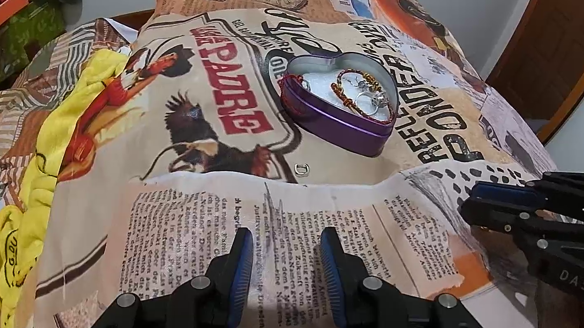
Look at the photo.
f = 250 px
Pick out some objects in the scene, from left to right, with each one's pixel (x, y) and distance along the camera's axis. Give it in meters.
- small metal ring: [300, 170]; 0.175 m
- purple heart-shaped tin: [340, 126]; 0.184 m
- beaded bracelet: [380, 99]; 0.198 m

